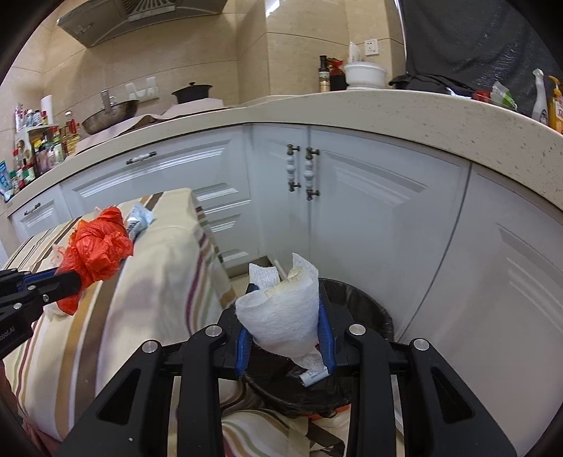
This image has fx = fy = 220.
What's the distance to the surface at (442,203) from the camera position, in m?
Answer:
0.208 m.
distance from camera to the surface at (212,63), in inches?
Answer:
36.2 in.
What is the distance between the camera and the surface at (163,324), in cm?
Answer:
16.7 cm.
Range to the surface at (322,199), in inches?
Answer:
18.1 in.
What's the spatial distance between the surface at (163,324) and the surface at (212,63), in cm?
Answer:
137.5 cm.
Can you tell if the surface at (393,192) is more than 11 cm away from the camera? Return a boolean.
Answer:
True
